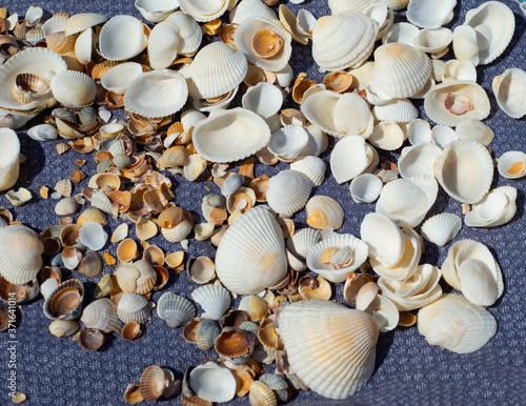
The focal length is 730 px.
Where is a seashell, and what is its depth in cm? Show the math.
Location: (337, 338)
Opposite edges: (288, 305), (365, 383)
Size in the image = sqrt((365 - 288)**2 + (383 - 305)**2) = 110 px
True size ~ 5.2 cm
Distance from the camera = focal length * true size / size in the image = 730 * 5.2 / 110 = 34.5 cm
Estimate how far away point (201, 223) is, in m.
0.38
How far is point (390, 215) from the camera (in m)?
0.37
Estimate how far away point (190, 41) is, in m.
0.40
